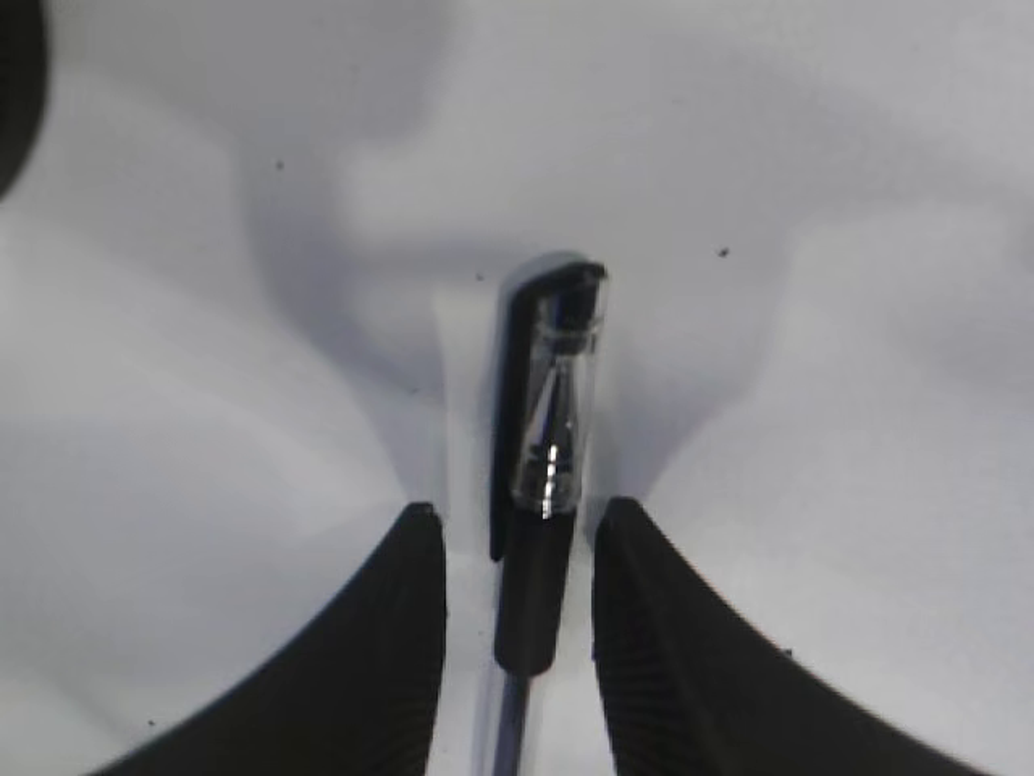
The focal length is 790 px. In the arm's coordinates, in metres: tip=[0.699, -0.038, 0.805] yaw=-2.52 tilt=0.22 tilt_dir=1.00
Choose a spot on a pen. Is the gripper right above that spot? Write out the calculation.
Pen: at (554, 404)
Spot straight below the gripper: (512, 524)
Gap right in the picture ≈ 0.005 m
Gap up in the picture ≈ 0.021 m
Picture right, in the arm's axes = (cos(yaw), sin(yaw)) = (cos(-2.52), sin(-2.52)) = (-0.813, -0.582)
Picture up, in the arm's axes = (-sin(yaw), cos(yaw)) = (0.582, -0.813)
Move = gap right × picture right + gap up × picture up = 0.005 × (-0.813, -0.582) + 0.021 × (0.582, -0.813) = (0.008, -0.020) m
Target = tip + move = (0.699, -0.038) + (0.008, -0.020) = (0.707, -0.058) m
Length of the move = √(0.008² + (-0.020)²) = 0.022 m
Lined up (within 0.02 m)? 0.022 ≥ 0.02, so no
